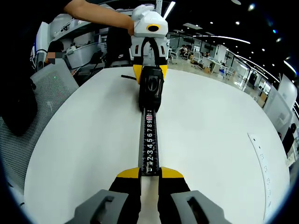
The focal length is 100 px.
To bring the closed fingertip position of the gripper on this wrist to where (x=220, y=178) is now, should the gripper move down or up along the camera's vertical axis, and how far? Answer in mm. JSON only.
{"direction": "down", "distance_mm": 38}

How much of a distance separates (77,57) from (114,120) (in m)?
1.35

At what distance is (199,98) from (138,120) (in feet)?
0.71

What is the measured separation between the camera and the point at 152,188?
0.11 metres

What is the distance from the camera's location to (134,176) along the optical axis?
3.28 inches

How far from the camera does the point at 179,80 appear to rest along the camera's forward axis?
15.36 inches

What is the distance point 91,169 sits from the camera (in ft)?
0.38

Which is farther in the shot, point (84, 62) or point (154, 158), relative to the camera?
point (84, 62)

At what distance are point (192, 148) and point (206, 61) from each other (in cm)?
491.9

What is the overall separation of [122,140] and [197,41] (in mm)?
6152

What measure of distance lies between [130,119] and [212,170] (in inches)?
7.32

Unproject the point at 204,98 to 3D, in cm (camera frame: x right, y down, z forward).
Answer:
(18.7, -7.3, 30.0)

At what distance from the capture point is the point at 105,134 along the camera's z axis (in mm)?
168

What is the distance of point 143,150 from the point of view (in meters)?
0.13

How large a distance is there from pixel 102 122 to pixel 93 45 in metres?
1.48

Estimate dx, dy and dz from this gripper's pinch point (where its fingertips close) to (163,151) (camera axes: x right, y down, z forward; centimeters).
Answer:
(1.6, -1.0, 2.8)

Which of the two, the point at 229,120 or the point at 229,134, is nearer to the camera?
the point at 229,134

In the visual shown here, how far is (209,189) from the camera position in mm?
103

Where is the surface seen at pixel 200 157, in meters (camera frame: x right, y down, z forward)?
(0.086, 0.065, 0.146)

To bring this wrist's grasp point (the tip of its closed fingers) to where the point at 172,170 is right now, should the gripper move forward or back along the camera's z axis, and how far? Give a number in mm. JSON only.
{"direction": "back", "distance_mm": 32}

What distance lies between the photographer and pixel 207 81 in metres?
0.44

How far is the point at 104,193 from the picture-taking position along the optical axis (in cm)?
5.0

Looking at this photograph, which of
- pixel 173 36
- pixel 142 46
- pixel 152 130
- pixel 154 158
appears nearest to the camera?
pixel 154 158

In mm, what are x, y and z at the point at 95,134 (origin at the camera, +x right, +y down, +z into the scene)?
(-103, 29, 164)

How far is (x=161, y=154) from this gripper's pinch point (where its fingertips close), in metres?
0.03

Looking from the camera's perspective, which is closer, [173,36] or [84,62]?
[84,62]

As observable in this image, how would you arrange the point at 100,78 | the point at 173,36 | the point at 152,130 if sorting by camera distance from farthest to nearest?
the point at 173,36, the point at 100,78, the point at 152,130
